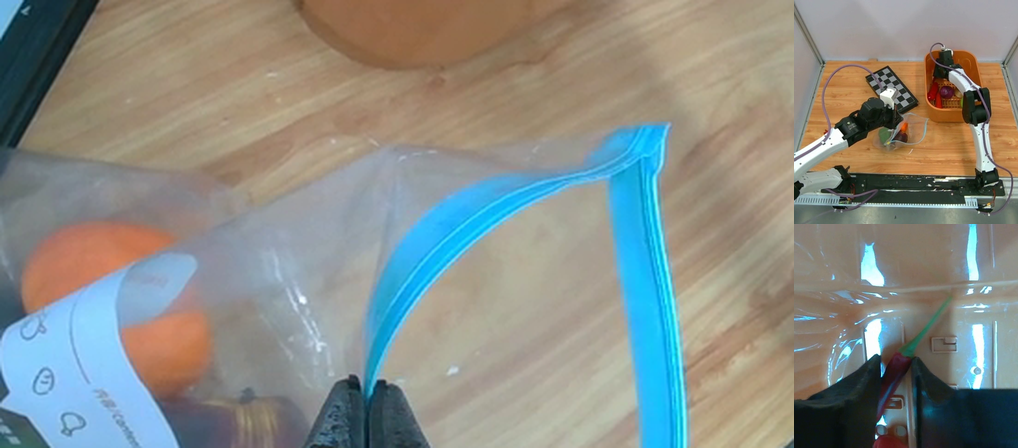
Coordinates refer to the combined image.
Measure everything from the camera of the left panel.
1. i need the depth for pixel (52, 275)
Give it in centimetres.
28.6 centimetres
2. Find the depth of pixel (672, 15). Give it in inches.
18.4 inches
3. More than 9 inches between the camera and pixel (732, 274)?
yes
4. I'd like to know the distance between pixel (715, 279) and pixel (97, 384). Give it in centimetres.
33.3 centimetres
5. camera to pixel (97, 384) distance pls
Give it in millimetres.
236 millimetres
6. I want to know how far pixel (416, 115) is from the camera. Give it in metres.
0.392 metres
